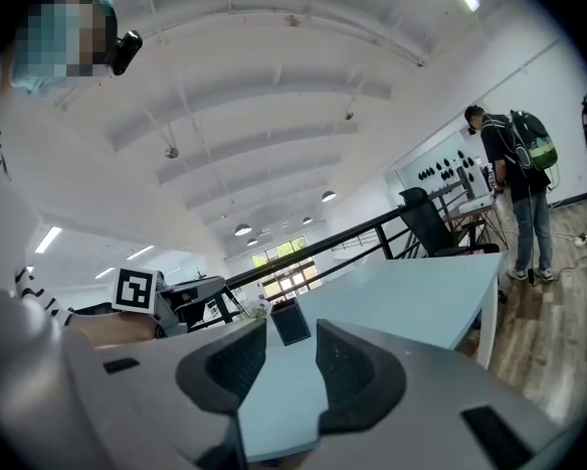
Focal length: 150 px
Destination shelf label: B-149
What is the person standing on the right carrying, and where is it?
A backpack is on the person's back.
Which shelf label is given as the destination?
B-149
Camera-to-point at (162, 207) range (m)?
3.29 m
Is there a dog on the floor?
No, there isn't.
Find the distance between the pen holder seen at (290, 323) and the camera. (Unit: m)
0.42 m
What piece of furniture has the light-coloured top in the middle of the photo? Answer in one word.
Table
